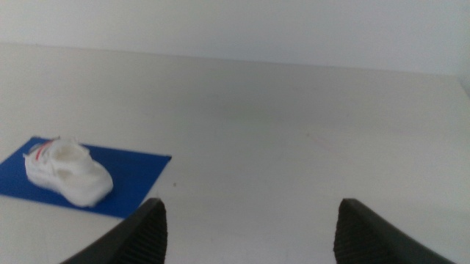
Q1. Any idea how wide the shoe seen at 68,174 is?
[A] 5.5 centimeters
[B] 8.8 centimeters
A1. A

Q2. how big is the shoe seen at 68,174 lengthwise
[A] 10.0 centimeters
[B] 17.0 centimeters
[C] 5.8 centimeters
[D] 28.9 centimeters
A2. A

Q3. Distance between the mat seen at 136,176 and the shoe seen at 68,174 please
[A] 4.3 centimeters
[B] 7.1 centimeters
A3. B

